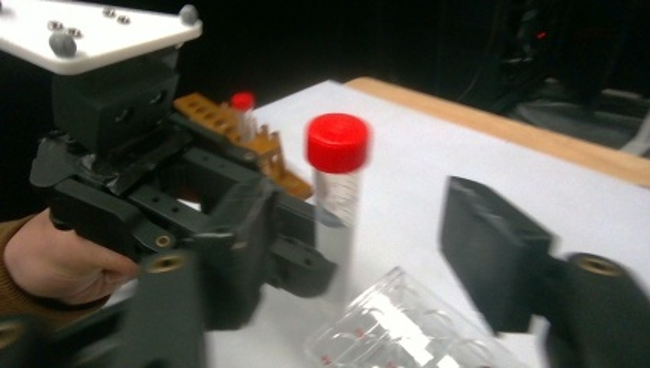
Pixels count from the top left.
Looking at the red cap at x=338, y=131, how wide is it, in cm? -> 1.9 centimetres.
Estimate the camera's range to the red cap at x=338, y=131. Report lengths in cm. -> 10.4 centimetres.
